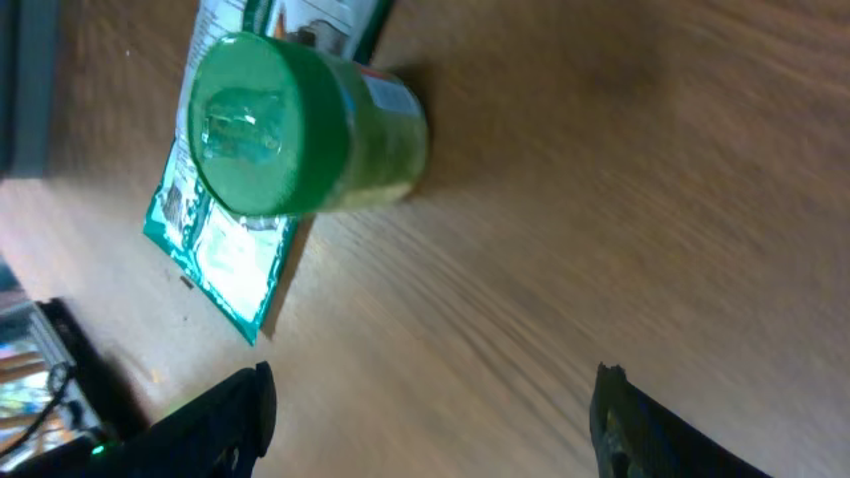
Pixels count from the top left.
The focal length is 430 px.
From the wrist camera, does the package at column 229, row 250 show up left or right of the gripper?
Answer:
left
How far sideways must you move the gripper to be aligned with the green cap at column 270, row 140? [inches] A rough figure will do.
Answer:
left: 2 in
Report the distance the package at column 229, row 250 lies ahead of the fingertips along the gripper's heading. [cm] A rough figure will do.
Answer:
18 cm
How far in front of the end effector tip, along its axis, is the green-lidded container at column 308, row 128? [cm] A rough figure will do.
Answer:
7 cm
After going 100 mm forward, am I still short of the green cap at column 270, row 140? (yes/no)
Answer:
no
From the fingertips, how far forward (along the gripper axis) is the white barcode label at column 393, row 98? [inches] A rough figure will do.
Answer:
5 in
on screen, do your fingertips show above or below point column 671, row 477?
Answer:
above
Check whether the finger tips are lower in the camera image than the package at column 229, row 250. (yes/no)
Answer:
yes
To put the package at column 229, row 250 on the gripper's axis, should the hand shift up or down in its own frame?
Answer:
down
